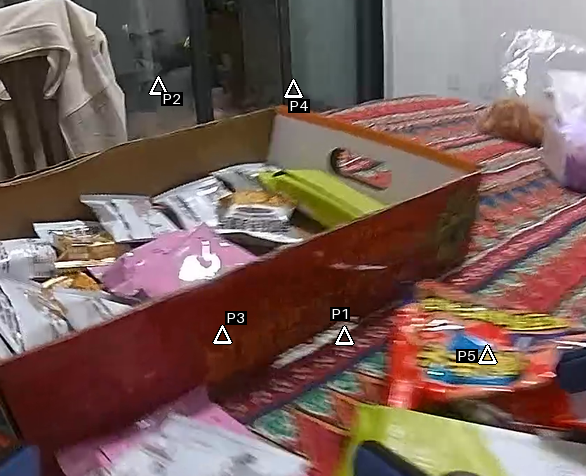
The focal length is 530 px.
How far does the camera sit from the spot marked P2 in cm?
232.3 cm.
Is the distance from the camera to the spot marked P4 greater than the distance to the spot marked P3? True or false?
True.
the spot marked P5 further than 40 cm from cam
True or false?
False.
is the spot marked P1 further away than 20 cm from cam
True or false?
True.
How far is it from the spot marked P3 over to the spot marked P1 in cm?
9.0 cm.
